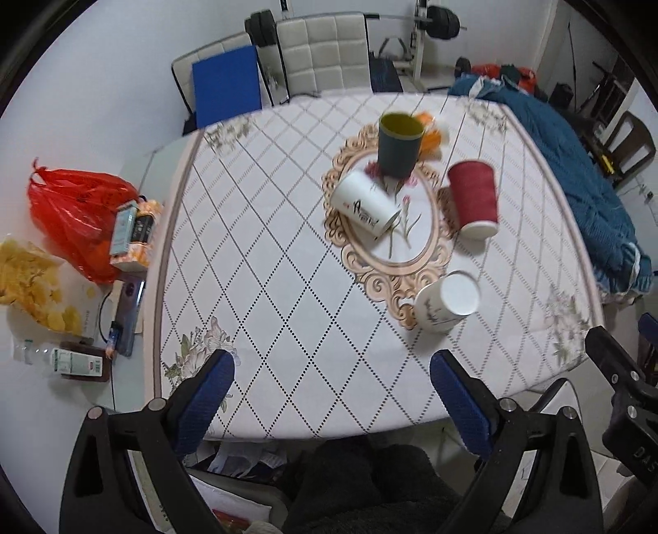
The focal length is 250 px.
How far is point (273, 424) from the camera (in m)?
0.302
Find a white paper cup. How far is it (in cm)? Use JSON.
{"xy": [357, 197], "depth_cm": 33.2}
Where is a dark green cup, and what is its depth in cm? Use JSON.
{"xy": [396, 125], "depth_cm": 33.7}
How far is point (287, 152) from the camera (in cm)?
45.1
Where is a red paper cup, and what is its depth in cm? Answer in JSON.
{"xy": [471, 178], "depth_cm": 31.5}
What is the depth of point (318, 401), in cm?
30.9
